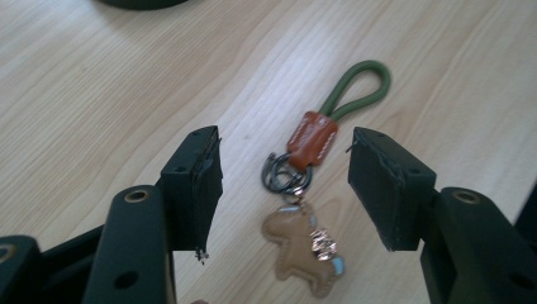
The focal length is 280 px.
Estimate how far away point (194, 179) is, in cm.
8.0
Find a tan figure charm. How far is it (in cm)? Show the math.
Pixel: (308, 259)
Opposite edges: (277, 264), (331, 239)
Size in the image = √((331 - 277)² + (264 - 239)²) = 60 px
Actual size ≈ 3.7 cm
Distance = focal length · actual size / size in the image = 280 · 3.7 / 60 = 17.3 cm
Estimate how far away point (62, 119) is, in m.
0.202
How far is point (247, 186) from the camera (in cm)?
18.8
